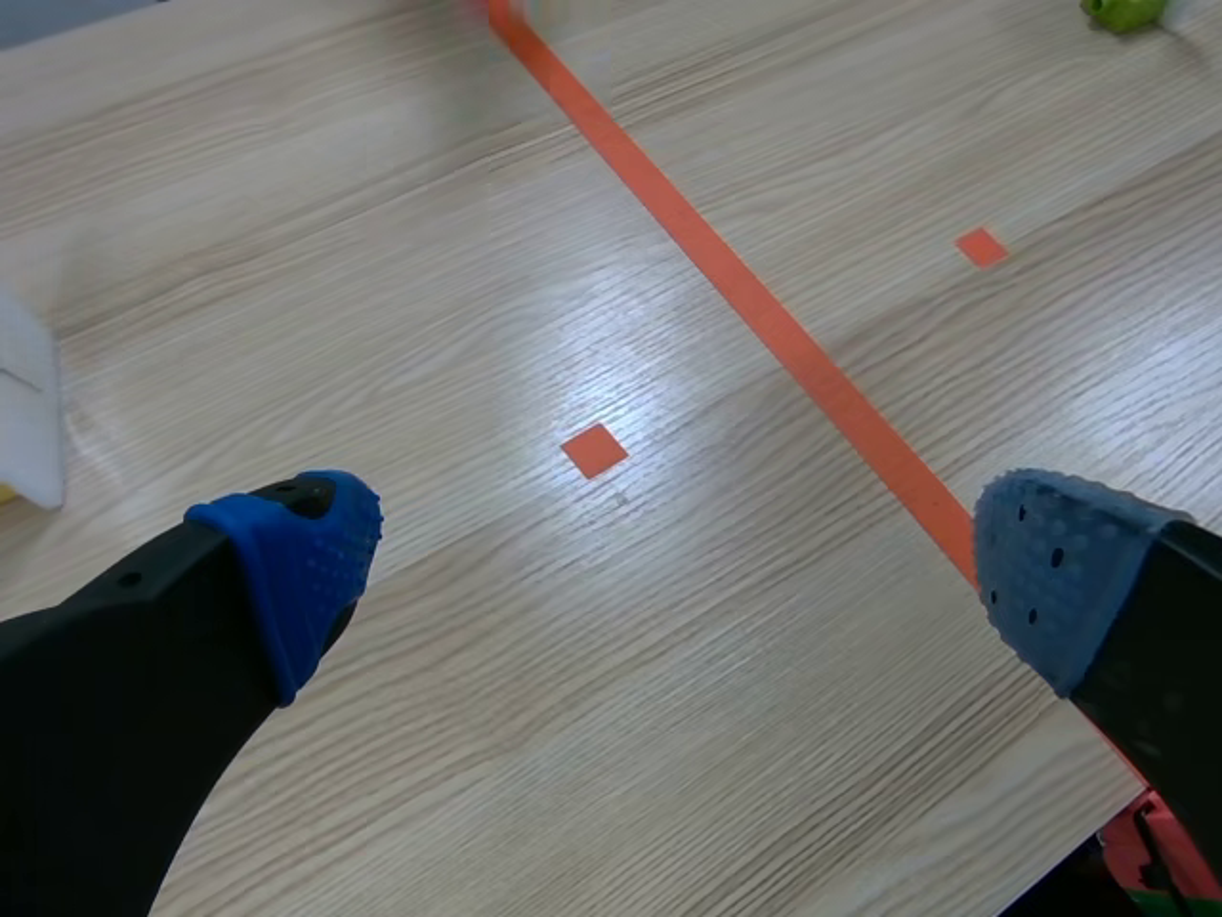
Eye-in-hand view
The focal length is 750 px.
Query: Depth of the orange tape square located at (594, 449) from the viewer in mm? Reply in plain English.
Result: It's 301 mm away.
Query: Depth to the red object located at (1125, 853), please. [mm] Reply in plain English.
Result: Somewhere near 250 mm.
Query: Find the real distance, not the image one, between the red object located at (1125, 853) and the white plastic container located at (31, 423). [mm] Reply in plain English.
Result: Roughly 425 mm.
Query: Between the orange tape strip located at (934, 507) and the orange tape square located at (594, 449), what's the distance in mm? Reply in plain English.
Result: Around 134 mm, point to point.
